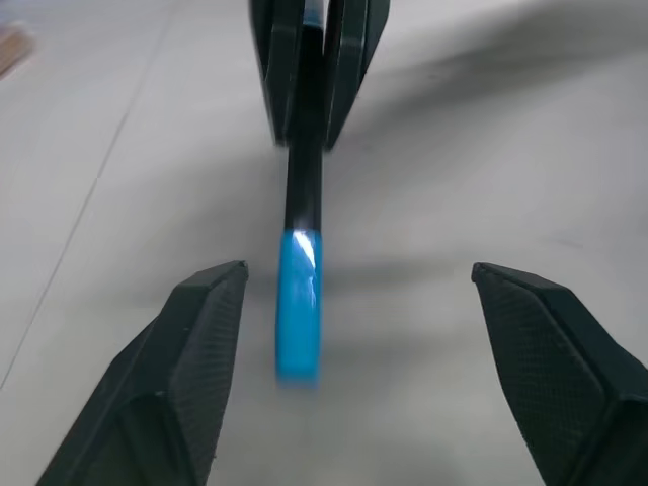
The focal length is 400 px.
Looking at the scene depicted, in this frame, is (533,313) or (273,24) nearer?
(533,313)

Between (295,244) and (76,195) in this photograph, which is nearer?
(295,244)

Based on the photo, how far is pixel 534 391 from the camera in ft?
0.244

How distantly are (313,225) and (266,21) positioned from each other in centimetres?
5.4

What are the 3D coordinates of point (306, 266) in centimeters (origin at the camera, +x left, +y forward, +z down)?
(0.4, 9.6, 0.6)

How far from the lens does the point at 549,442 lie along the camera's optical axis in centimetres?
7.0

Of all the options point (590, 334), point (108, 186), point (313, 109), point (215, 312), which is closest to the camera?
point (590, 334)

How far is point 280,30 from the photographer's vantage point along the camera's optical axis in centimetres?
9.9

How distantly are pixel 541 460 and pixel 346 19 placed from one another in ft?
0.359

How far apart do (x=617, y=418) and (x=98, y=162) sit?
339 mm

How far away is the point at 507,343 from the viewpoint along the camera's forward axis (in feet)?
0.282

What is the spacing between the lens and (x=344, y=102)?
0.371 feet

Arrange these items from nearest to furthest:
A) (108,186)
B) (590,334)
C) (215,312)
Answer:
1. (590,334)
2. (215,312)
3. (108,186)

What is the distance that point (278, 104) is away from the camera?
0.360 ft

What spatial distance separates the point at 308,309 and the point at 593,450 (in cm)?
5.7

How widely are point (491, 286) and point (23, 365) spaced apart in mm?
238

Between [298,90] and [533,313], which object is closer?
[533,313]

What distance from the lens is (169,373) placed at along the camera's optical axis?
60 mm

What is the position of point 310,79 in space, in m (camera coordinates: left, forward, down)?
(0.004, 0.120, -0.049)

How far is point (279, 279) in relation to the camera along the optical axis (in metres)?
0.094

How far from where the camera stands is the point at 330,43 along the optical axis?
0.378ft

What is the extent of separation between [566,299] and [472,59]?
222 millimetres

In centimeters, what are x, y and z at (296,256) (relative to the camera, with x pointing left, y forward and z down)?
(0.7, 9.7, 0.3)
